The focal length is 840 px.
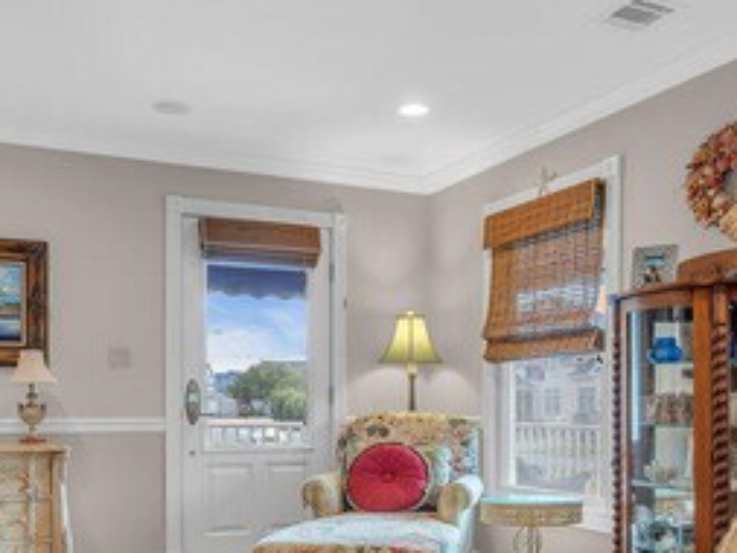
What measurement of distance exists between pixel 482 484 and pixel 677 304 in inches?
63.5

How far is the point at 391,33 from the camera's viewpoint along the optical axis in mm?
3465

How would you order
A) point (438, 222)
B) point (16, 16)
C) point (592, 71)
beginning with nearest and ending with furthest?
point (16, 16)
point (592, 71)
point (438, 222)

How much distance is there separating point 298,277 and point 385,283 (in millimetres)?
597

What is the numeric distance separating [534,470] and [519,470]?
12 cm

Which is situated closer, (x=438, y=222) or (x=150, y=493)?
(x=150, y=493)

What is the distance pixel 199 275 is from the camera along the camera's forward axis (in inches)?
188

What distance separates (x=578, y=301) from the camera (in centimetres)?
416

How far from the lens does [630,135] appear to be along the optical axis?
403 centimetres

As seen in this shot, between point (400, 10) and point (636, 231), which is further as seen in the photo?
point (636, 231)

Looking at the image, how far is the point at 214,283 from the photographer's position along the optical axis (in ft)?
15.9

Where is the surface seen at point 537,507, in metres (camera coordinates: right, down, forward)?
(0.72, 1.00, 3.53)

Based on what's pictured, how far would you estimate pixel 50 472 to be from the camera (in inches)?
153

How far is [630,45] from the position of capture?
3635mm

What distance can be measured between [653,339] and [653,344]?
24 millimetres

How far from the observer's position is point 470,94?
415cm

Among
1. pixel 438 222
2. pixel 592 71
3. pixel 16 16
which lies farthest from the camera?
pixel 438 222

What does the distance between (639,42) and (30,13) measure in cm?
237

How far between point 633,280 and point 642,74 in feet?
2.93

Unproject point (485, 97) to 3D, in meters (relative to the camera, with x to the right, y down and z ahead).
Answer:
(0.54, -0.82, 4.19)

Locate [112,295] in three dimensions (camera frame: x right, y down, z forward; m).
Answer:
(-1.41, 0.12, 4.54)

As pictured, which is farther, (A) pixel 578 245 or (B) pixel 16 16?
(A) pixel 578 245

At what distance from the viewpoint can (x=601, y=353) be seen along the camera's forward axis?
4057 mm
